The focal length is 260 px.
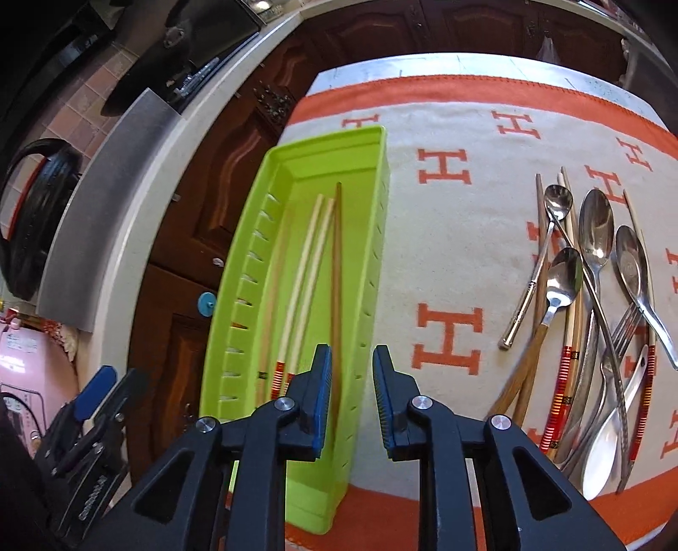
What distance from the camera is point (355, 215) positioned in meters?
0.216

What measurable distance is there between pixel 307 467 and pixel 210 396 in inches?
3.68

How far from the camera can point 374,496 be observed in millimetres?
145

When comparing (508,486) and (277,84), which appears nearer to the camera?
(508,486)

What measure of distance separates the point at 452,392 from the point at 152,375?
345 millimetres

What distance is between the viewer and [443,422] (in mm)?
65

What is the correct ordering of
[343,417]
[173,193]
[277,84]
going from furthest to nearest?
[277,84] → [173,193] → [343,417]

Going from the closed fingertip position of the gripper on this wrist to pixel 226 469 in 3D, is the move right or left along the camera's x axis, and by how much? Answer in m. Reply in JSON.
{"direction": "left", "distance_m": 0.039}

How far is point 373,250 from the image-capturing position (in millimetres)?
172

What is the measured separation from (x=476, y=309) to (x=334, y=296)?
10.6cm

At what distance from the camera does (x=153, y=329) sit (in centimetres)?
26.1

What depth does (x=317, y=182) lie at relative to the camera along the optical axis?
0.243m

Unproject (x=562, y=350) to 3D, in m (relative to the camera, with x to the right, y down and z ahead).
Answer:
(0.146, 0.041, 0.131)

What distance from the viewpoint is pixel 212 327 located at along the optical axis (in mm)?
179

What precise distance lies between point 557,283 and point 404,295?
116mm

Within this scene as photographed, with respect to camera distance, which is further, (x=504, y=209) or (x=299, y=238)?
(x=299, y=238)

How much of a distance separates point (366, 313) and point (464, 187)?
13.5cm

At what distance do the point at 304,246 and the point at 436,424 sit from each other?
18.8 cm

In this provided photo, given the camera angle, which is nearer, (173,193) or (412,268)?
(412,268)

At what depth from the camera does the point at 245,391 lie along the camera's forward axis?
0.666ft

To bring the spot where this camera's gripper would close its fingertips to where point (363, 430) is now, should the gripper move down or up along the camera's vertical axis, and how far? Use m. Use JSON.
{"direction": "down", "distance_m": 0.062}

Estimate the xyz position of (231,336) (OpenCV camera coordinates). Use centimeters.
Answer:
(-9.7, 3.7, 19.4)

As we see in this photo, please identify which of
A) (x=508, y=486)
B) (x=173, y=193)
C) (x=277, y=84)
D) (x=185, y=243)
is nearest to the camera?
(x=508, y=486)

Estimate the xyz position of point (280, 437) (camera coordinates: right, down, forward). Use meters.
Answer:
(-0.020, 0.042, 0.064)

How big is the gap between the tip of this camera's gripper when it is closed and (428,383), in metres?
0.065

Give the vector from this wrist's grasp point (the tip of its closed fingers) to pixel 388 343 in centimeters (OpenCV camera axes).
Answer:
(2.5, 0.0, 4.9)

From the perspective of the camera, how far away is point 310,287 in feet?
0.688
